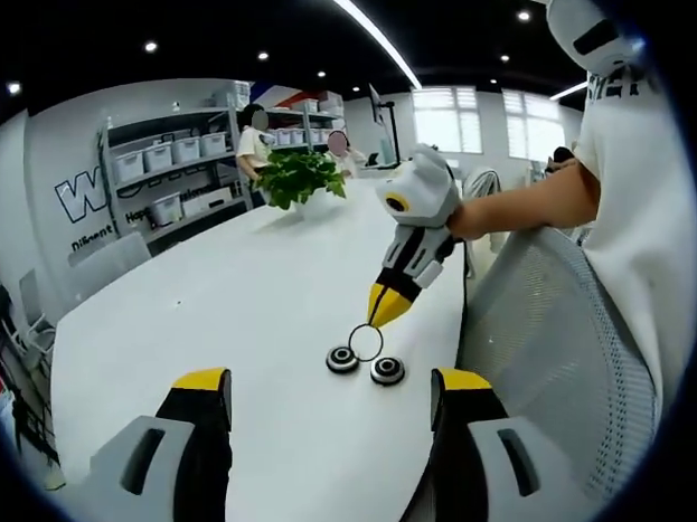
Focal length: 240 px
**Question:** Pixel (173, 287) and pixel (270, 305): distance? Use meters. Just the number.
**Answer:** 0.36

**Question:** Is pixel (440, 129) further back in the scene than pixel (194, 209)?
**Answer:** yes

**Question:** Roughly how far is pixel (291, 170) from pixel (194, 209) in the actual scene? Use meters. Just the number.
**Answer:** 1.84

